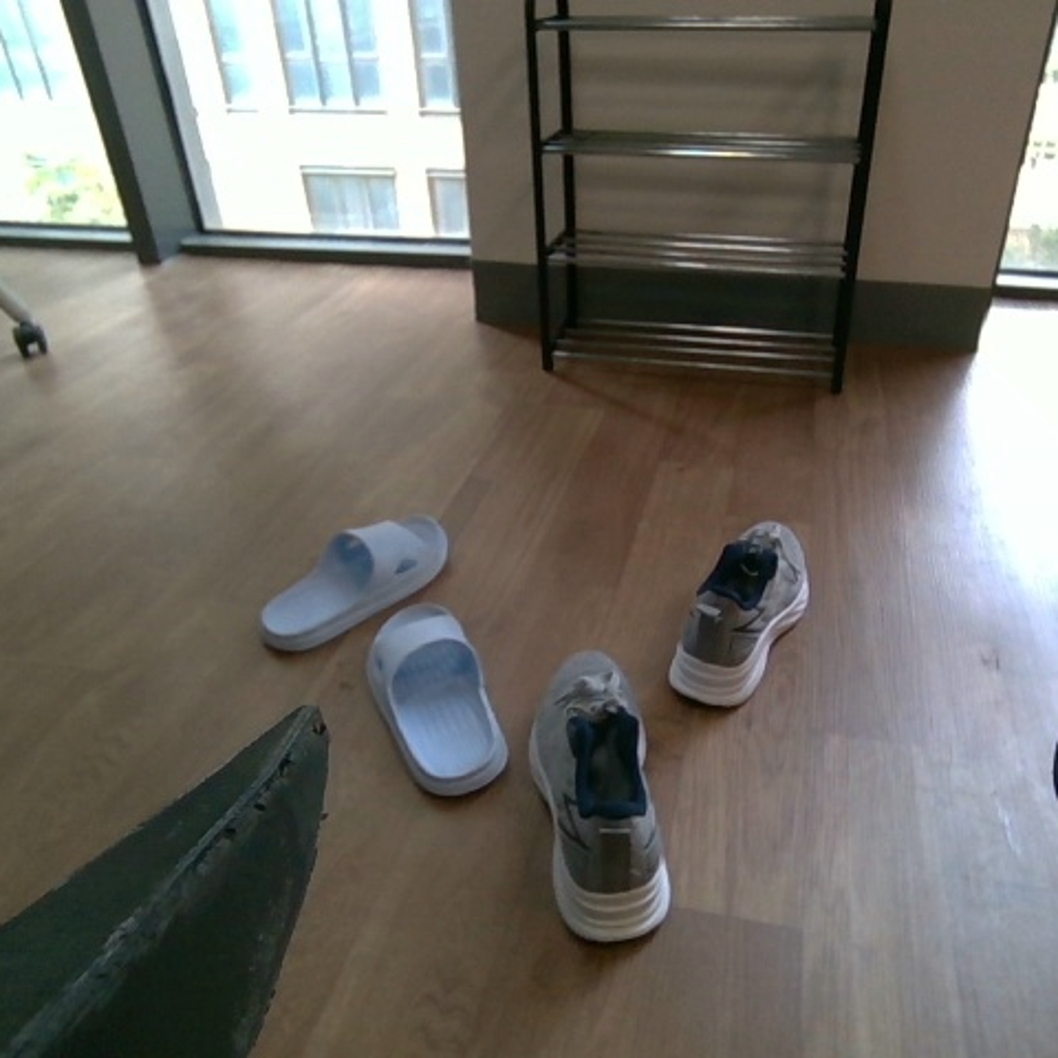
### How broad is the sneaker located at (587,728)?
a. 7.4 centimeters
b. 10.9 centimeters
a

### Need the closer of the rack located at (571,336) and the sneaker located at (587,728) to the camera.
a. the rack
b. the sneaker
b

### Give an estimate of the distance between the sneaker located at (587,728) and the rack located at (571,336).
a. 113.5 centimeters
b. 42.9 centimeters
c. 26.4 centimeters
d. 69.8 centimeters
a

